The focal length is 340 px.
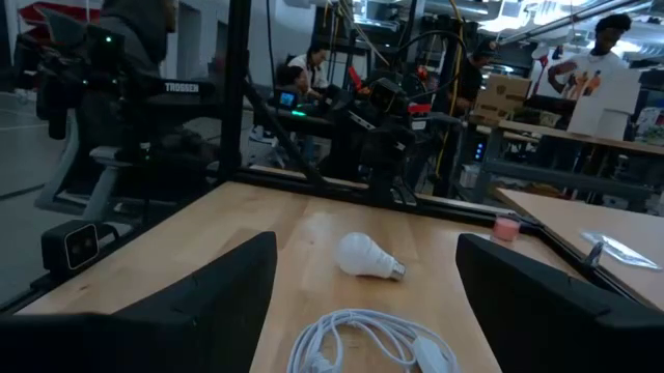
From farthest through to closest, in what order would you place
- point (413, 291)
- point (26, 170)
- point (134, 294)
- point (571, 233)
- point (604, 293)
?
point (26, 170), point (571, 233), point (413, 291), point (134, 294), point (604, 293)

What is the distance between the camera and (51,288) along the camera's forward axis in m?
0.348

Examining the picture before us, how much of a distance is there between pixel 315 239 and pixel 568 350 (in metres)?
0.503

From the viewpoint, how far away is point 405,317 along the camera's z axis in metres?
0.398

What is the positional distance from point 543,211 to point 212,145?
91.1 centimetres

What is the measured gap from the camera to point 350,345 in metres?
0.340

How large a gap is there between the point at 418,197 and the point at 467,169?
6.554 feet

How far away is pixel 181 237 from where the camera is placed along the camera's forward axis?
49.5 cm

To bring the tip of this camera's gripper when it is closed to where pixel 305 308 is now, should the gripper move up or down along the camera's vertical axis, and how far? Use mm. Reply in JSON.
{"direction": "down", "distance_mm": 118}

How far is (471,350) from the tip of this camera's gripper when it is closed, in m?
0.327

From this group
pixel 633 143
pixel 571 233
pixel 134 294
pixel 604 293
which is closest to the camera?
pixel 604 293

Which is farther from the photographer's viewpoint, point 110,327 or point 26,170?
point 26,170

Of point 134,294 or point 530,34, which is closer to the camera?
point 134,294

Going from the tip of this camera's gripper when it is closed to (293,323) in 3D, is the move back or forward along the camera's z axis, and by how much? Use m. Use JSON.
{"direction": "forward", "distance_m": 0.250}

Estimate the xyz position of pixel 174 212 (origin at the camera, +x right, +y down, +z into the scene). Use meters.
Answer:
(-0.271, 0.041, 0.572)

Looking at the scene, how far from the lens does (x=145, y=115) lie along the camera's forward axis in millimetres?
758

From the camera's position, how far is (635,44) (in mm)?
4183

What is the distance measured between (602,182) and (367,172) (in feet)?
7.605

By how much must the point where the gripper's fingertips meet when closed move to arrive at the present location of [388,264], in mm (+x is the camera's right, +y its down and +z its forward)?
(62, 84, 350)

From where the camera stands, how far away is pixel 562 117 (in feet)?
7.464

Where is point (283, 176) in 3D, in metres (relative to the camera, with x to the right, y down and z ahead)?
(-0.122, -0.030, 0.814)

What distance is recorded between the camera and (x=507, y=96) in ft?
7.554

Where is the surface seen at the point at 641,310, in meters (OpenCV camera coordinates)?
(0.056, 0.022, 0.061)

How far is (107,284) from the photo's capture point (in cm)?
36.9

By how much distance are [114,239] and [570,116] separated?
2.624m

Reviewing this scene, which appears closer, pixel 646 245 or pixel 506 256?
pixel 506 256

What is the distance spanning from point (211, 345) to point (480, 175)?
2.532 metres
